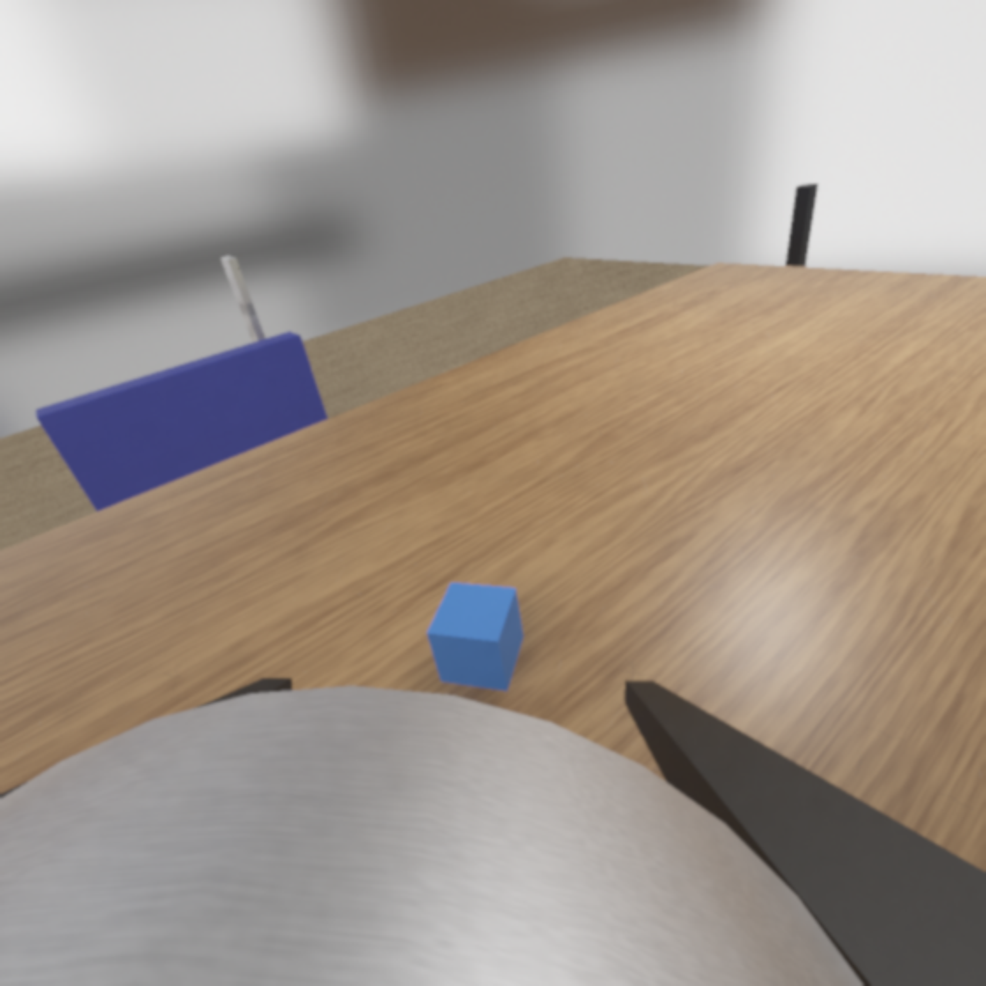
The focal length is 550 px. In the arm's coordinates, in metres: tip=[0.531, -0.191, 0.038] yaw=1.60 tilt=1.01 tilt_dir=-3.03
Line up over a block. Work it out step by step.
Block: at (478, 636)
Spot straight below the gripper: (500, 845)
Offset right in the image: about -0.004 m
Offset up in the image: about 0.068 m
Image right, in the arm's axes = (cos(yaw), sin(yaw)) = (cos(1.60), sin(1.60)) = (-0.029, 1.000)
Image up, in the arm's axes = (-sin(yaw), cos(yaw)) = (-1.000, -0.029)
Move = offset right * image right + offset up * image up = -0.004 * (-0.029, 1.000) + 0.068 * (-1.000, -0.029) = (-0.068, -0.006) m
Goal = tip + move = (0.531, -0.191) + (-0.068, -0.006) = (0.463, -0.197) m
Length of the move = sqrt((-0.068)^2 + (-0.006)^2) = 0.068 m
Lined up before moving (within 0.02 m)? 0.068 >= 0.02, so no
